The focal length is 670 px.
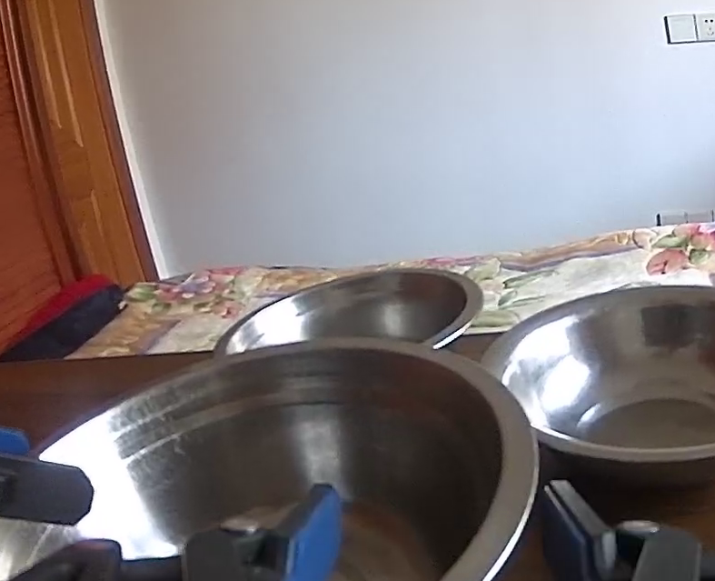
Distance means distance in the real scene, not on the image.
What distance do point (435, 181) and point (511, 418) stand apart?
1971mm

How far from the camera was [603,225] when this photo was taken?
194.6 cm

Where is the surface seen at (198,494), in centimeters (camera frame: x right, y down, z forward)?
(-5.0, 6.1, 19.6)

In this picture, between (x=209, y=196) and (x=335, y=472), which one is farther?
(x=209, y=196)

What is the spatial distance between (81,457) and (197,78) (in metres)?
2.222

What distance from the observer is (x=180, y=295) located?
4.653 ft

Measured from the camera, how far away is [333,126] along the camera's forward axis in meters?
2.118

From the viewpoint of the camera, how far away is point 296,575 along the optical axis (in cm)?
8.7

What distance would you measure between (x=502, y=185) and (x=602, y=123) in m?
0.361

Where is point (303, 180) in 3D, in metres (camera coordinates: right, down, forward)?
(-0.181, -0.365, 2.214)

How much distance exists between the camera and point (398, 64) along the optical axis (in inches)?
77.95

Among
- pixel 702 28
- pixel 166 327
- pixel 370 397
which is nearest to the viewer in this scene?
pixel 370 397

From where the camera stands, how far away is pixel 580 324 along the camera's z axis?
26.8 centimetres

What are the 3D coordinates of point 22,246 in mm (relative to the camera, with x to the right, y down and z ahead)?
(-691, -99, 1256)

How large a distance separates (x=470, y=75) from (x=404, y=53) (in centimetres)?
21.2

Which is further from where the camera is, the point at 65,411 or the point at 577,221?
the point at 577,221

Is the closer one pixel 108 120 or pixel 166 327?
pixel 166 327

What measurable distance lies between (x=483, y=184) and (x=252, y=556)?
6.594 feet

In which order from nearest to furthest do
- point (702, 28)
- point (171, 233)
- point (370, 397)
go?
point (370, 397)
point (702, 28)
point (171, 233)

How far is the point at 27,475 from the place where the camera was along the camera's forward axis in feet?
0.558

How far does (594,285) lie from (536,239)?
3.147 ft

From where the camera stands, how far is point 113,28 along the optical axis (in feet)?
7.350

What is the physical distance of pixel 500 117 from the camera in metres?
1.939
